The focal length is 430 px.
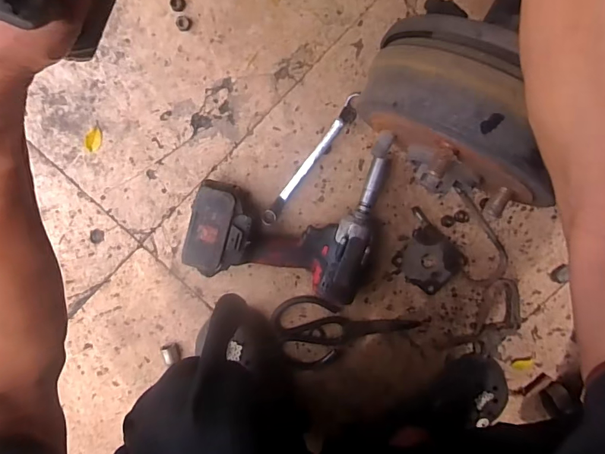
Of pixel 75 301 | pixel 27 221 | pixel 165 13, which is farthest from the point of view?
pixel 75 301

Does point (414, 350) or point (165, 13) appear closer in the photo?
point (165, 13)

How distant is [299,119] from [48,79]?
0.338 metres

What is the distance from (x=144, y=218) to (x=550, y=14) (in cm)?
55.1

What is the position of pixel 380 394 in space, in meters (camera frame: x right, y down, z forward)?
(0.121, 0.260, 0.676)

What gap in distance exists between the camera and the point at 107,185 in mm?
610

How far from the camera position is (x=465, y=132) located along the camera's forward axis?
0.860 ft

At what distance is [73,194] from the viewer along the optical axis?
1.999 ft

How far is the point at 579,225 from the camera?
205mm

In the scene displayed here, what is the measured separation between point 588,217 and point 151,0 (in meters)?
0.570

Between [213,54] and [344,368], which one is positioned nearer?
[213,54]

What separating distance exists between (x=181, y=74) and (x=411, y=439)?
1.926 ft

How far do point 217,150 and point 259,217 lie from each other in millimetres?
111

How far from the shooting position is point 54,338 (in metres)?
0.291

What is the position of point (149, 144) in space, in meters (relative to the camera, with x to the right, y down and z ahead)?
(-0.212, -0.114, 0.602)

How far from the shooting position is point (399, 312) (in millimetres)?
659

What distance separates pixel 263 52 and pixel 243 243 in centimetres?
25.8

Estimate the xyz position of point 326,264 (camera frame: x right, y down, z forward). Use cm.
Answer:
(3.3, 5.0, 58.8)

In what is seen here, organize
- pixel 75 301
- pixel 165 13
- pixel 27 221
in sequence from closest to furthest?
pixel 27 221
pixel 165 13
pixel 75 301

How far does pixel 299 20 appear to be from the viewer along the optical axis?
57.8 centimetres

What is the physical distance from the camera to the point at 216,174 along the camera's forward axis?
2.006 feet

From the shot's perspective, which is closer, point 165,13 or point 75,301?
point 165,13

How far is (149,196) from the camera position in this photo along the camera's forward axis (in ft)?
2.018
